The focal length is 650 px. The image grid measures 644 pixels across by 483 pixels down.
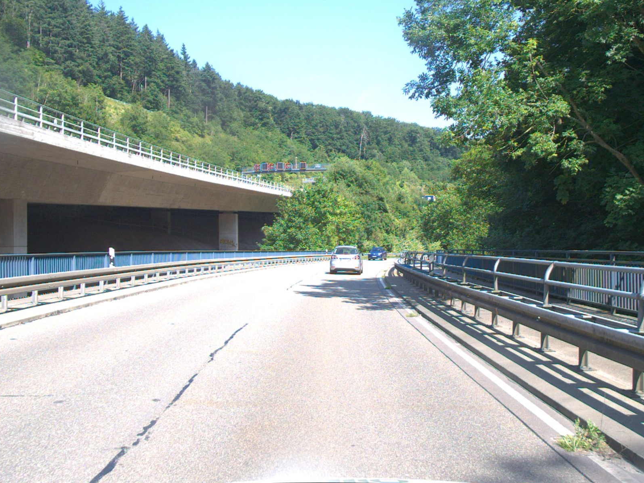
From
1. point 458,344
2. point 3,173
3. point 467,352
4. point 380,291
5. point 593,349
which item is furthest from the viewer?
point 3,173

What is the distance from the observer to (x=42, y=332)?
10622 mm

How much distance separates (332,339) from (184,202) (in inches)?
2442

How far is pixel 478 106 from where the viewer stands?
13.3 m

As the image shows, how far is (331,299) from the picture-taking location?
18.8m

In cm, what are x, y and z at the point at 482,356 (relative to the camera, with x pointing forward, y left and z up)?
(902, -223, -152)

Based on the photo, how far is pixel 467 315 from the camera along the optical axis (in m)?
13.9

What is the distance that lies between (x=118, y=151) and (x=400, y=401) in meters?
37.3

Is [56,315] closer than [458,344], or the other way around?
[458,344]

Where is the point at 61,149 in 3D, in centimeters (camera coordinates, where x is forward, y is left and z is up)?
(3395, 1361, 456)

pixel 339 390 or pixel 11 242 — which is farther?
pixel 11 242

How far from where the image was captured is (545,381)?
285 inches

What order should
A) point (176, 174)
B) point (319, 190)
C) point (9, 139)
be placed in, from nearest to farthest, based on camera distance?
point (9, 139) < point (176, 174) < point (319, 190)

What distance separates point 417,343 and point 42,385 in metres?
5.80

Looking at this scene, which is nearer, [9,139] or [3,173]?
[9,139]

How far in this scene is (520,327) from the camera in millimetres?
10326

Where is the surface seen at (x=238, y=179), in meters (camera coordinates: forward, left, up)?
(75.98, 9.75, 6.91)

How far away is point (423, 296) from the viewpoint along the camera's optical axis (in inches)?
767

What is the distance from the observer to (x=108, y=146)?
42.2 metres

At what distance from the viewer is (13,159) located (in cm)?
3586

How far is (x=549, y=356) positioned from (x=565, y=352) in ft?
1.50

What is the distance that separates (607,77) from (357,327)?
364 inches

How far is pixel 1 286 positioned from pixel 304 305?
731 centimetres
